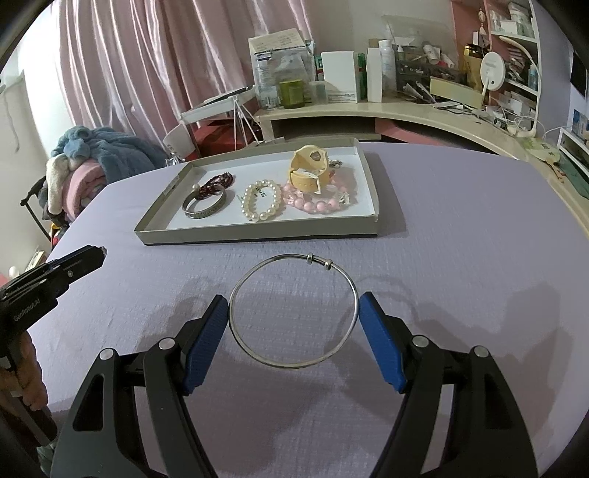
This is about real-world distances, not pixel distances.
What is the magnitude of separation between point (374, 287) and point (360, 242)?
51 mm

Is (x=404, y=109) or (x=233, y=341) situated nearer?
(x=233, y=341)

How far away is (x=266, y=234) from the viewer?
0.222 m

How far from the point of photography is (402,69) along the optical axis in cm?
63.8

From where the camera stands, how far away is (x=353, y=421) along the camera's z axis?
0.106 meters

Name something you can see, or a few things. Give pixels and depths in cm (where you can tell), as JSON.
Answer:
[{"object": "thin silver wire bangle", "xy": [295, 365]}, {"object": "purple cloth", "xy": [460, 228], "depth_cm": 19.7}]

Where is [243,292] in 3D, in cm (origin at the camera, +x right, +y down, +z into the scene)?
(-4.5, 4.7, 19.3)

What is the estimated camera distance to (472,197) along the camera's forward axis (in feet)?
0.742

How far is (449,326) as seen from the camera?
0.135 metres

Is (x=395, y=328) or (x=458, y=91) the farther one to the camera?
(x=458, y=91)

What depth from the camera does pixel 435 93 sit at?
59.1cm

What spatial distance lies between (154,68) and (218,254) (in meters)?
1.155

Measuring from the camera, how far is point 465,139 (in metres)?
0.463

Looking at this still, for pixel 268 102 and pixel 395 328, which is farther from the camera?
pixel 268 102

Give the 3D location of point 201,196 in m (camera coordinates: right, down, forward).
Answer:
(-0.138, -0.063, 0.316)

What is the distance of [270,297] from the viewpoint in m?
0.185

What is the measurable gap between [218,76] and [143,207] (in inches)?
33.01

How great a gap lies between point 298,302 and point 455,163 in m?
0.331
